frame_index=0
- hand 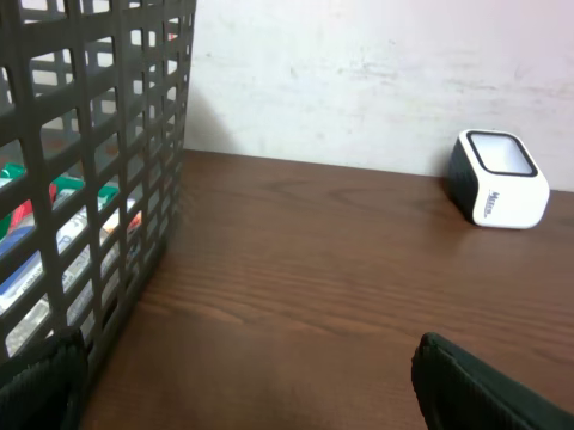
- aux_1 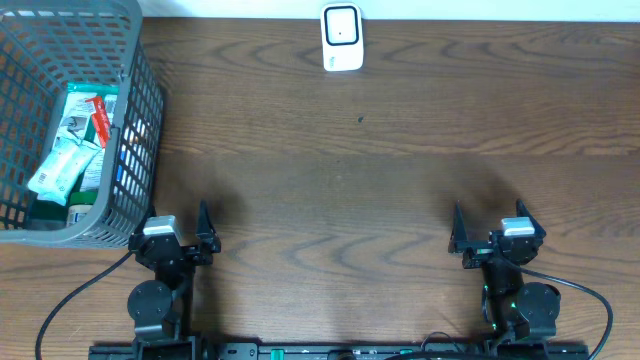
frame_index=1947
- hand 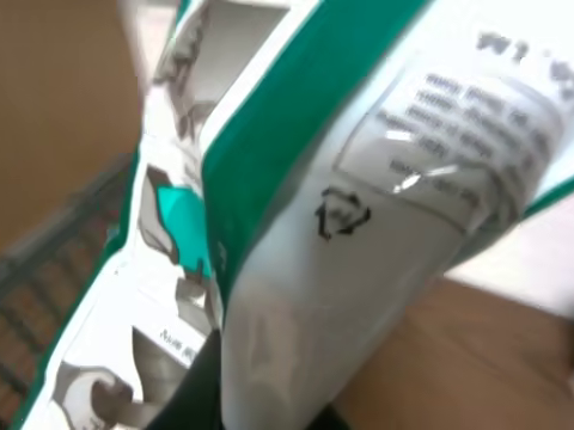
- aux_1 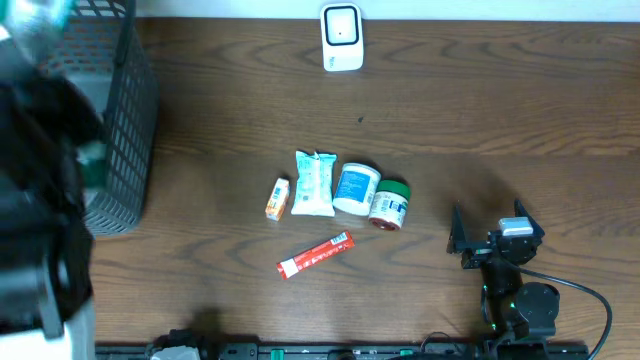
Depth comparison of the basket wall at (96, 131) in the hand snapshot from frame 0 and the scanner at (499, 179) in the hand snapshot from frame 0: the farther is the scanner.
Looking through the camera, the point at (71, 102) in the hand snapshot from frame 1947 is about 0.543 m away.
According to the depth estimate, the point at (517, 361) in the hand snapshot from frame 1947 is 0.588 m from the camera.
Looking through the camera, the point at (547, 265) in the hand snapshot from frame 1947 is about 0.606 m away.
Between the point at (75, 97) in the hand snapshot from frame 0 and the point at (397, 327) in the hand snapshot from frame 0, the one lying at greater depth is the point at (397, 327) in the hand snapshot from frame 0.
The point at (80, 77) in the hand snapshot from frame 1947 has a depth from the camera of 0.551 m.
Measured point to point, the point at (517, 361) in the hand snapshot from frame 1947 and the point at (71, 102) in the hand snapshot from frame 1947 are 0.754 m apart.
